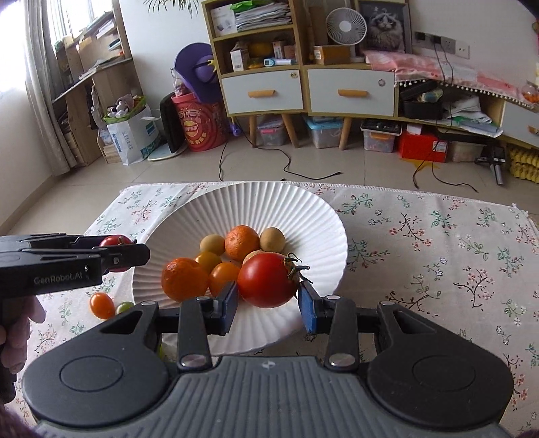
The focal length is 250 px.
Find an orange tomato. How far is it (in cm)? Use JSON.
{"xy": [225, 273], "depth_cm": 21.6}
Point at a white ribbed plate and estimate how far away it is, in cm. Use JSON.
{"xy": [311, 227], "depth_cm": 24.8}
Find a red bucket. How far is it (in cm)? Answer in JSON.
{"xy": [204, 125], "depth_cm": 124.1}
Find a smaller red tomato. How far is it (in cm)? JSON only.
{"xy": [101, 305], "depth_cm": 22.7}
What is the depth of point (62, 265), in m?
0.105
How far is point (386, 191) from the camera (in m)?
0.314
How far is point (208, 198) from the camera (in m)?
0.303
